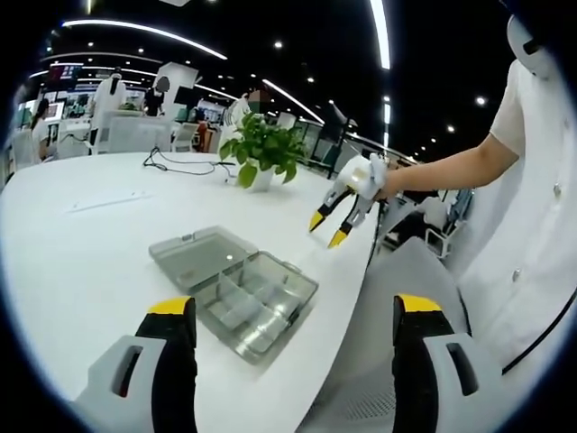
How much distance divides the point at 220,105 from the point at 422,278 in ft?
19.459

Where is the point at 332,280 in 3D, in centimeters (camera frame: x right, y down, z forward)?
(8.4, 13.9, 38.2)

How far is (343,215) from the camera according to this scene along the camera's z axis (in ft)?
2.878

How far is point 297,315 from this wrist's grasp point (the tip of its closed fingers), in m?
0.129

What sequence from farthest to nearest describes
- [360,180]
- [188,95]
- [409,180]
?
[188,95]
[409,180]
[360,180]

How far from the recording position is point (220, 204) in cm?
54.1

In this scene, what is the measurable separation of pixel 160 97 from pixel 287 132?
12.291 feet

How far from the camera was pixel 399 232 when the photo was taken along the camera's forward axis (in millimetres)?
2685

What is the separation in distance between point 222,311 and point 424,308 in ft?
0.798

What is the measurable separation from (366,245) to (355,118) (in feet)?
17.515

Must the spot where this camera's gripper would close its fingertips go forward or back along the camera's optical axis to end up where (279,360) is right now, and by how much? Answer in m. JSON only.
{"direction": "forward", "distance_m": 0.071}

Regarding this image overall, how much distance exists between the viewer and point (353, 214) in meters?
0.363

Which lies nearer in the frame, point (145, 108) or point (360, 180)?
point (360, 180)

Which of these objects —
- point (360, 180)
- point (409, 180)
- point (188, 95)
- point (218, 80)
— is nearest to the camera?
point (360, 180)

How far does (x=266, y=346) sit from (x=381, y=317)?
20.5 cm

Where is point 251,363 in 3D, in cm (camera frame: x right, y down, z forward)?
(-4.8, 17.5, 17.1)

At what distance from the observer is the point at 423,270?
28.3cm

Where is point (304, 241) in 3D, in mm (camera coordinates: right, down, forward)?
(31, 69, 511)

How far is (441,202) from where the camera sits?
2.133 meters

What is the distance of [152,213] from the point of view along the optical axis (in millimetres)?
364

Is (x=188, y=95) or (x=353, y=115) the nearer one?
(x=188, y=95)

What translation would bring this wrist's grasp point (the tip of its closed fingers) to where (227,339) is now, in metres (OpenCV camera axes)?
(-0.084, 0.095, 0.074)

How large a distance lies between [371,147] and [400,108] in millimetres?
1682

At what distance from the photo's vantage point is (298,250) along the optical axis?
45.6 centimetres

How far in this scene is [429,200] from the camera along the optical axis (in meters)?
2.212

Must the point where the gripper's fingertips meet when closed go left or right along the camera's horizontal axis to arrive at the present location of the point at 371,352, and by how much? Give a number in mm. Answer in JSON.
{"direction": "right", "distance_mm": 107}

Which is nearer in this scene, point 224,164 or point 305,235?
point 305,235
